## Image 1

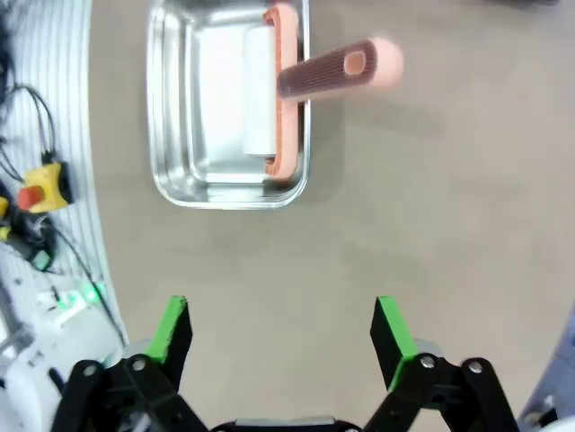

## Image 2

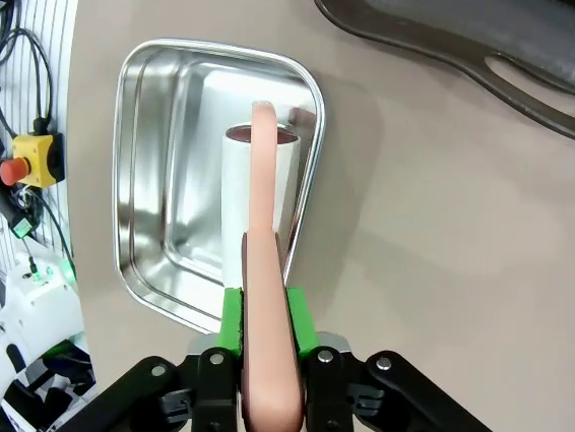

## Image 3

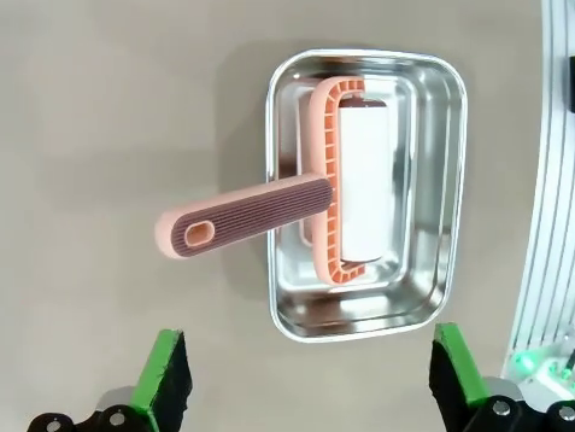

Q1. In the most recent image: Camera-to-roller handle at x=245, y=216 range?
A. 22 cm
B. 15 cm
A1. A.

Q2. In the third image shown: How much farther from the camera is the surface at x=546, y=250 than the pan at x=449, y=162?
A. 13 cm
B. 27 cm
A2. B.

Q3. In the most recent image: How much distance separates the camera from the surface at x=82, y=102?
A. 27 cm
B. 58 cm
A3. A.

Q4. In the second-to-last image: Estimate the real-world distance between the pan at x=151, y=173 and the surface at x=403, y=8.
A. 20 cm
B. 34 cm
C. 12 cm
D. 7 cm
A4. A.

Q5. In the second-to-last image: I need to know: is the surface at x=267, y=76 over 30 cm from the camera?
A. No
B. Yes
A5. A.

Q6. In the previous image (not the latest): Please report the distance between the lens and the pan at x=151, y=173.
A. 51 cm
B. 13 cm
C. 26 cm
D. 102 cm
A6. C.

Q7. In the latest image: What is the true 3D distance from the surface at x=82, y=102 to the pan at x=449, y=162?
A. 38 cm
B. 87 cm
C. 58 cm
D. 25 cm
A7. D.

